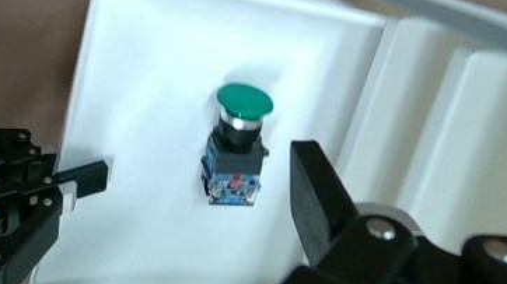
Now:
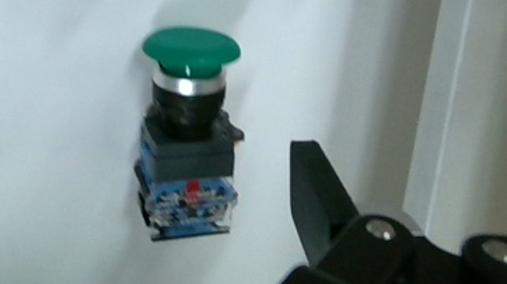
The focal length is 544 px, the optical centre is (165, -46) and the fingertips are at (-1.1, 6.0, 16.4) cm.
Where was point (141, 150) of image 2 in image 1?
[207, 151]
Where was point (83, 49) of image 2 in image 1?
[179, 91]
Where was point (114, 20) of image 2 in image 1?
[199, 76]
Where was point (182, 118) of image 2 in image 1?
[234, 140]
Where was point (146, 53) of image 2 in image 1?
[218, 100]
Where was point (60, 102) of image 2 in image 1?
[162, 118]
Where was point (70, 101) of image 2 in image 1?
[168, 118]
